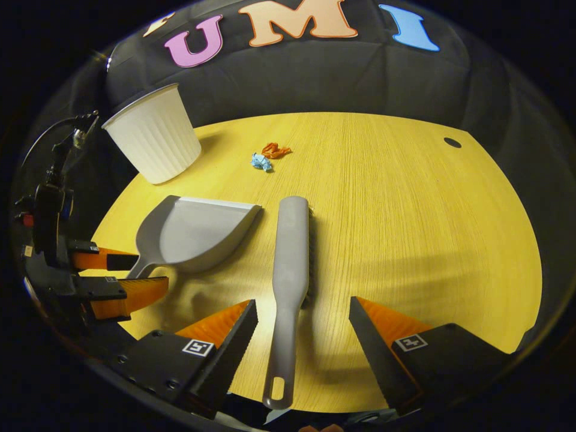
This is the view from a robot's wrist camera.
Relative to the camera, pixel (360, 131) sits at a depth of 427 mm.
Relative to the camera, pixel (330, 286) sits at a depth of 212 mm.
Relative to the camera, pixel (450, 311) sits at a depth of 147 mm.
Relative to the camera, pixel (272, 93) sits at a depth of 548 mm.
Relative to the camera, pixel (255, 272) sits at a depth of 241 mm.
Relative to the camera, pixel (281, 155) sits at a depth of 401 mm.
